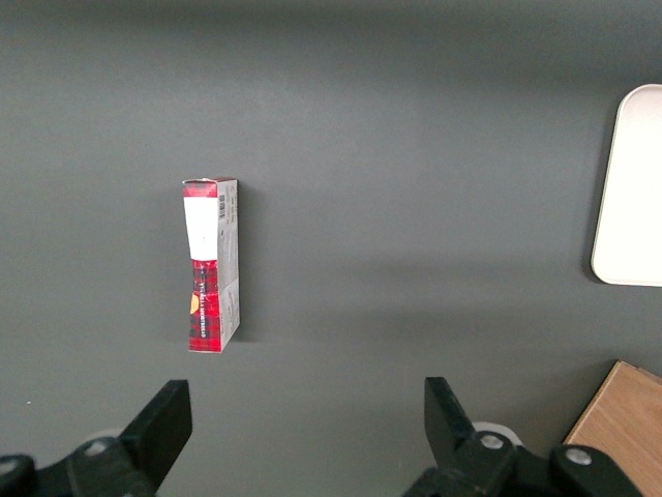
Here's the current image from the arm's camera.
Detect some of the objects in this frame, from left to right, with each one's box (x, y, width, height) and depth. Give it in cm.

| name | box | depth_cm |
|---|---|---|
| red and white box | [183, 177, 57, 176] | 43.9 |
| brown wooden block | [565, 361, 97, 136] | 54.0 |
| white rectangular tray | [592, 85, 70, 201] | 54.9 |

